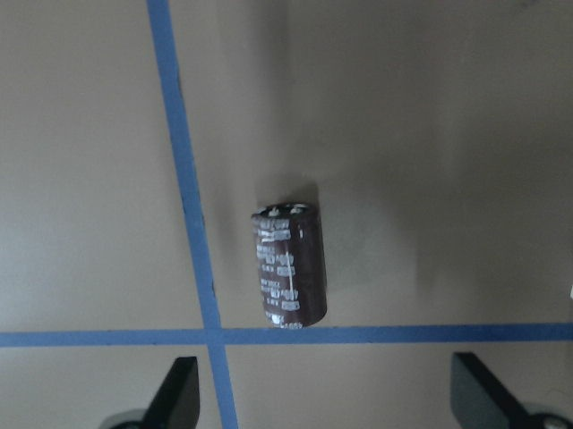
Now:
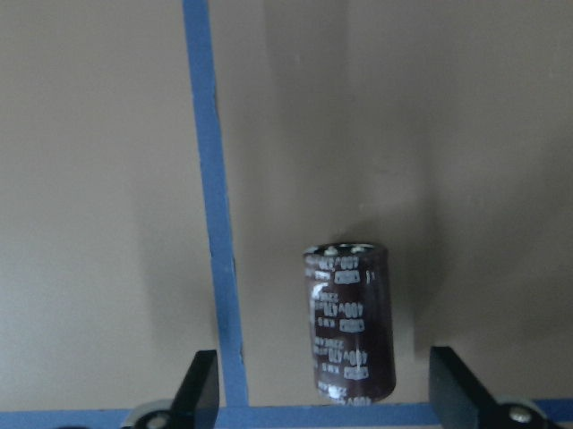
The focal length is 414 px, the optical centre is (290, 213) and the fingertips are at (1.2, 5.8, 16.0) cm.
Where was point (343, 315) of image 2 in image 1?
[279, 263]
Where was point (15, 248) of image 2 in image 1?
[29, 206]
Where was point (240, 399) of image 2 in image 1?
[214, 322]
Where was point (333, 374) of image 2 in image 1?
[274, 306]
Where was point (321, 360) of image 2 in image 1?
[266, 296]
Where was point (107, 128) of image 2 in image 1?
[92, 107]
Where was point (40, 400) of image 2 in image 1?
[62, 323]
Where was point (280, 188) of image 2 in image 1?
[237, 158]
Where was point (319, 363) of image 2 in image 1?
[265, 298]
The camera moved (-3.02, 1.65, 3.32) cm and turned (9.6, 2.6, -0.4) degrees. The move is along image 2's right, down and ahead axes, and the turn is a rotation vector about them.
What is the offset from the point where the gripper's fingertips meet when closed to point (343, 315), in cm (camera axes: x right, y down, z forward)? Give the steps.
Match in image 1: (279, 263)
Lens distortion: small
Without the rotation = (279, 263) rotated by (-9.6, -2.6, 0.4) degrees = (259, 336)
Disparity in x = 259 - 343 = -84 px
Pixels from centre = 259 - 290 = -31 px
Depth = (focal length * move right - pixels from centre * move ahead) / disparity = (414 * (-3.02) - (-31) * 3.32) / (-84) = (-1250.28 - (-102.92)) / (-84) = -1147.36 / (-84) = 13.7 cm
Right of the camera = (x - centre x) * depth / focal length = (343 - 290) * 13.7 / 414 = 1.8 cm
Down from the camera = (y - centre y) * depth / focal length = (315 - 213) * 13.7 / 414 = 3.4 cm
Offset = (right, down, depth) - fingertips = (1.8, 3.4, 13.7) - (1.2, 5.8, 16.0) = (0.6, -2.4, -2.3) cm
Between the fingers? no
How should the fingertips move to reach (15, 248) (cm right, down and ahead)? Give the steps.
Match in image 1: (29, 206)
Lens distortion: small
Without the rotation = (29, 206) rotated by (-9.6, -2.6, 0.4) degrees = (-1, 275)
Disparity in y = 275 - 248 = 27 px
Pixels from centre = 275 - 213 = 62 px
Depth = (focal length * move down - pixels from centre * move ahead) / disparity = (414 * 1.65 - 62 * 3.32) / 27 = (683.1 - 205.84) / 27 = 477.26 / 27 = 17.7 cm
Right of the camera = (x - centre x) * depth / focal length = (15 - 290) * 17.7 / 414 = -11.8 cm
Down from the camera = (y - centre y) * depth / focal length = (248 - 213) * 17.7 / 414 = 1.5 cm
Offset = (right, down, depth) - fingertips = (-11.8, 1.5, 17.7) - (1.2, 5.8, 16.0) = (-13.0, -4.3, 1.7) cm
Between the fingers? no
